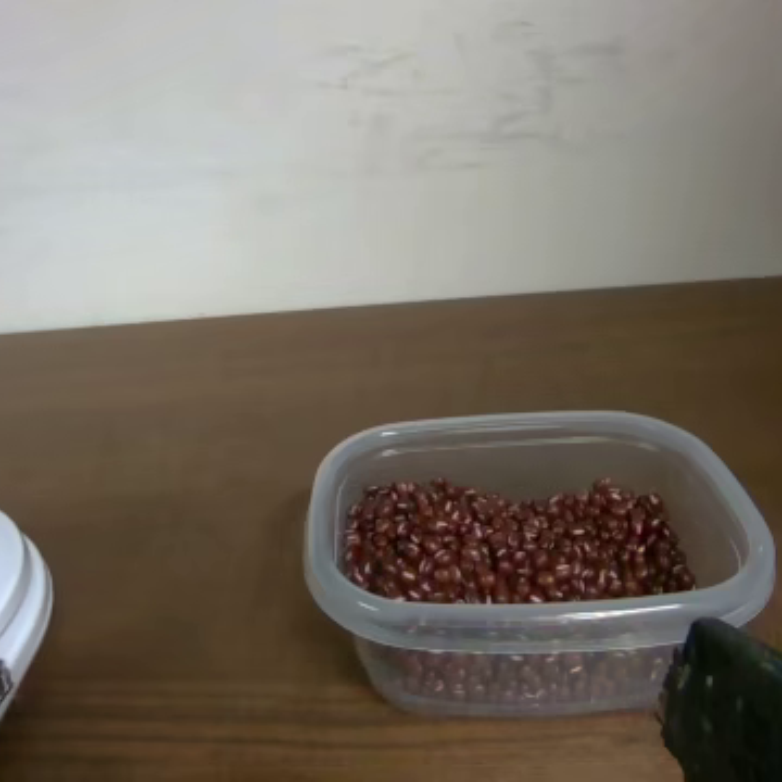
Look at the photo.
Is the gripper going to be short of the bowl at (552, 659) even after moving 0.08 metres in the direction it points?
yes
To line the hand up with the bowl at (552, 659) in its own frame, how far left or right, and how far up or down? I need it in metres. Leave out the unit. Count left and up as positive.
[-0.070, -0.108]
